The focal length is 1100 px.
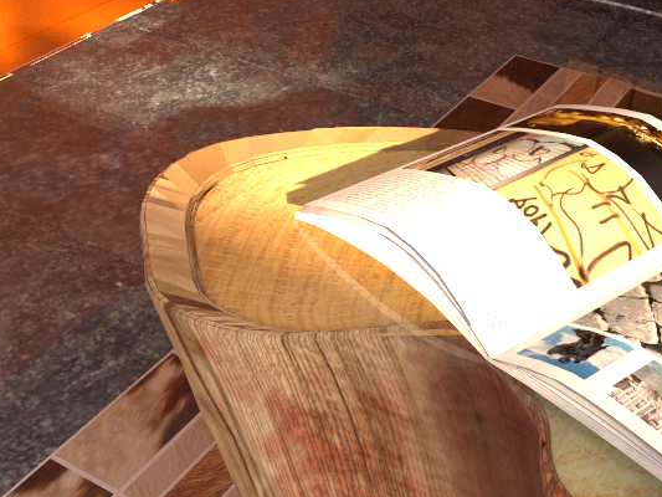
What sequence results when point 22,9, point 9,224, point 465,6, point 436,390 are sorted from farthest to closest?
point 22,9 > point 465,6 > point 9,224 > point 436,390

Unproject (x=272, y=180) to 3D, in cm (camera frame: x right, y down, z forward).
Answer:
(-5, -6, 91)

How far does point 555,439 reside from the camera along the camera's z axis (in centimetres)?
69

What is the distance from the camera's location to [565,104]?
3.31ft

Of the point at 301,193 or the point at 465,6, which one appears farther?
the point at 465,6

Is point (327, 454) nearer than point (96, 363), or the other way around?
point (327, 454)

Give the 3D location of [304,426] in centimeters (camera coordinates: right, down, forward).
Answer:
(-2, 11, 68)

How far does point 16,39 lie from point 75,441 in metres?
1.93

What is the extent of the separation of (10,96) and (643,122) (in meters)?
0.57

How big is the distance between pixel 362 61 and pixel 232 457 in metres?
0.56

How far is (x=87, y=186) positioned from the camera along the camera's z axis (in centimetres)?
89

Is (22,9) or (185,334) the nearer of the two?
(185,334)

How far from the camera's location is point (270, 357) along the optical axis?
0.73 meters

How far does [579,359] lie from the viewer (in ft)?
2.35

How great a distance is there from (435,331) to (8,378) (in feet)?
0.94

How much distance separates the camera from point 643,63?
1.14m

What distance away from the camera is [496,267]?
773 millimetres

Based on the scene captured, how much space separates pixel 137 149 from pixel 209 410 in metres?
0.33

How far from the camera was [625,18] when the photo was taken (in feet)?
4.08

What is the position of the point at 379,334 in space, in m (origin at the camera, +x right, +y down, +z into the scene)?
(0.03, 0.06, 0.76)

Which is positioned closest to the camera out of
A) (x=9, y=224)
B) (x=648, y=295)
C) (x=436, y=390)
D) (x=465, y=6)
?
(x=436, y=390)

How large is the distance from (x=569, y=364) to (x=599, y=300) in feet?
0.33

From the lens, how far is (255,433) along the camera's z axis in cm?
67
